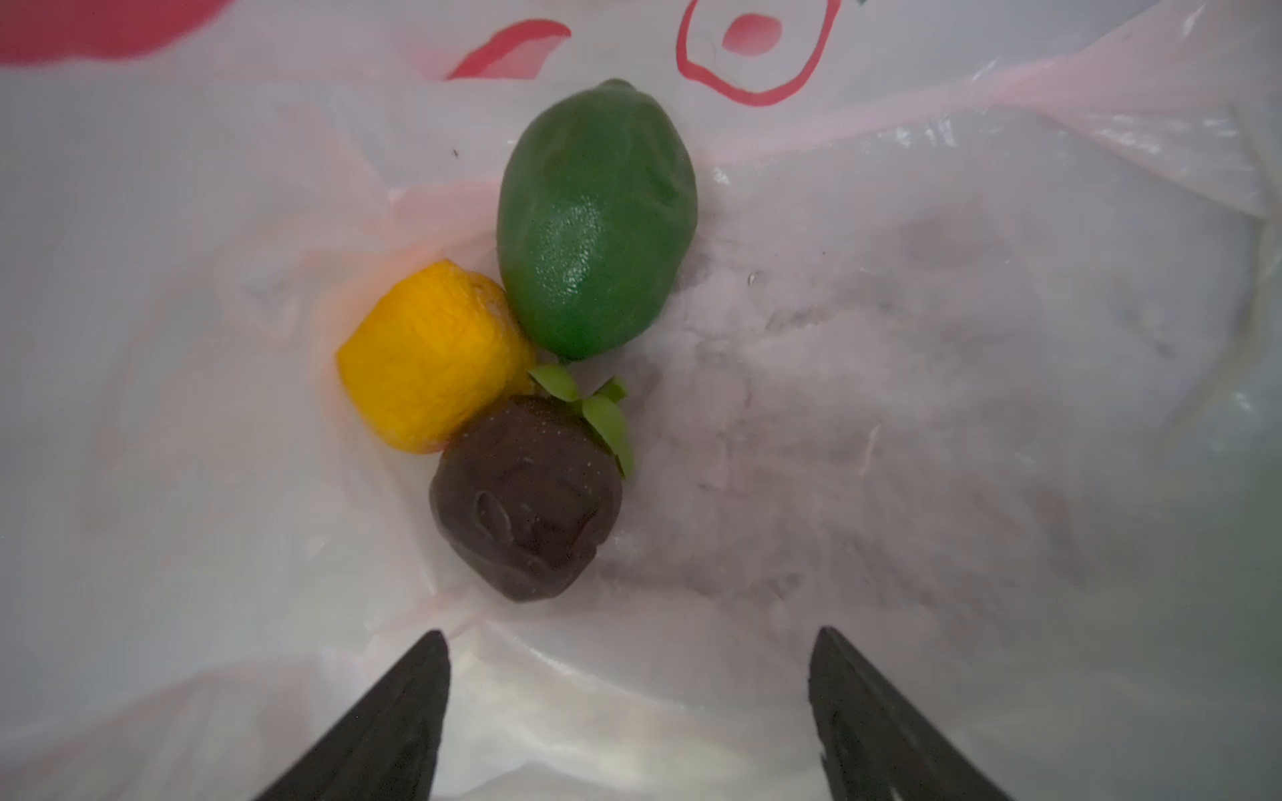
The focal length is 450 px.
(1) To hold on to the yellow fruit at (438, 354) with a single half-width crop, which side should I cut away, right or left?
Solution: right
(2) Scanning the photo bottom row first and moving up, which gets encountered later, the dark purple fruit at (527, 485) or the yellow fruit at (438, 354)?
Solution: the yellow fruit
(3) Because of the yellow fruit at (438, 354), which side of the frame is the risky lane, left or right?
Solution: left
